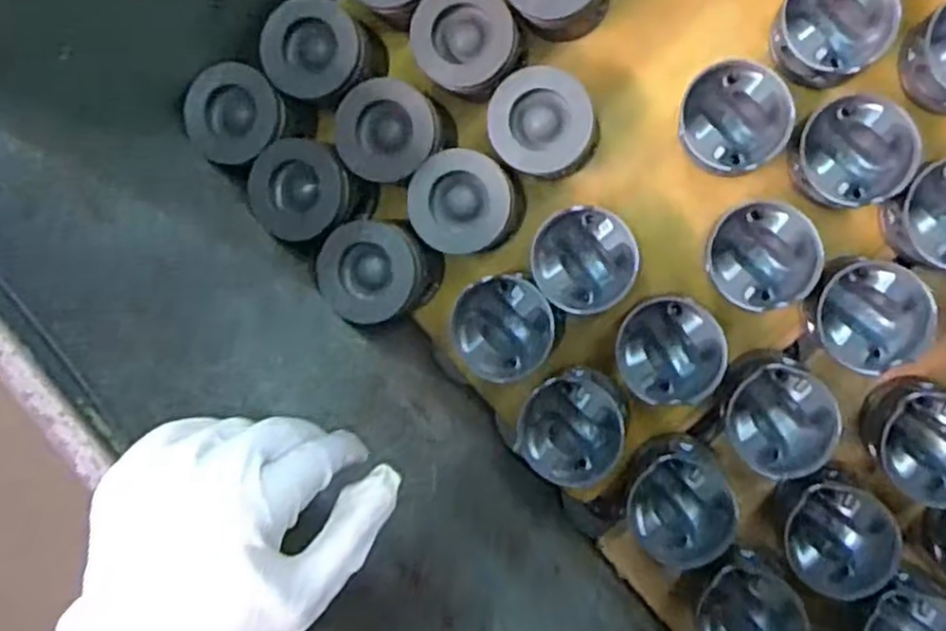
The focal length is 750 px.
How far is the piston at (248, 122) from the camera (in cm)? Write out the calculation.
Edges: (213, 64), (305, 134)
True size ~ 10.5 cm
Size in pixels = sqrt((305 - 213)**2 + (134 - 64)**2) = 116 px
Depth = focal length * true size / size in pixels = 750 * 10.5 / 116 = 67.9 cm
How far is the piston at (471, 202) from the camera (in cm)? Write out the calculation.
Edges: (406, 202), (522, 203)
True size ~ 10.3 cm
Size in pixels = sqrt((522 - 406)**2 + (203 - 202)**2) = 116 px
Depth = focal length * true size / size in pixels = 750 * 10.3 / 116 = 66.6 cm
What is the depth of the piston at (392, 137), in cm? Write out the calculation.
Edges: (344, 164), (426, 95)
True size ~ 9.7 cm
Size in pixels = sqrt((426 - 344)**2 + (164 - 95)**2) = 107 px
Depth = focal length * true size / size in pixels = 750 * 9.7 / 107 = 68.0 cm
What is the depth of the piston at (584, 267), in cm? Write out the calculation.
Edges: (529, 260), (640, 260)
True size ~ 9.7 cm
Size in pixels = 640 - 529 = 111 px
Depth = focal length * true size / size in pixels = 750 * 9.7 / 111 = 65.5 cm
